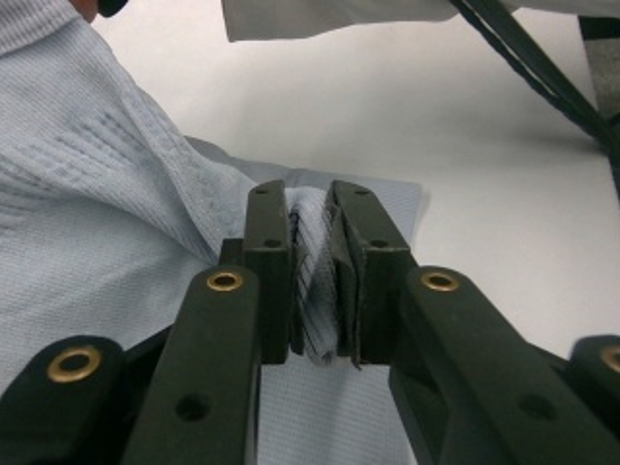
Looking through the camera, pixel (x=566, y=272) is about 174 mm away.
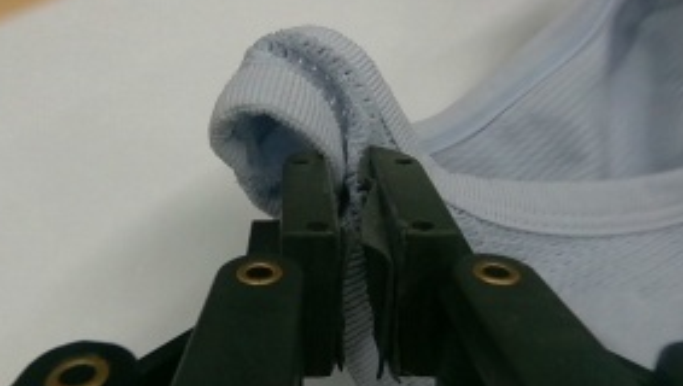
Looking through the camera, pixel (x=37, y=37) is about 220 mm away.
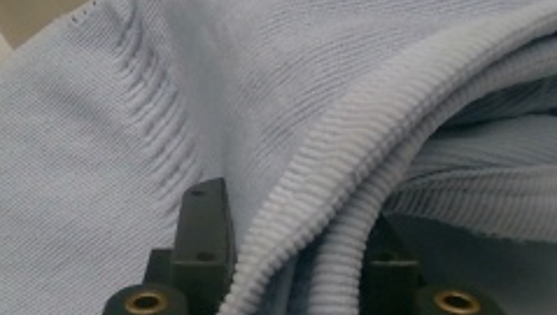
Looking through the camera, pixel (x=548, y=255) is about 160 mm away.
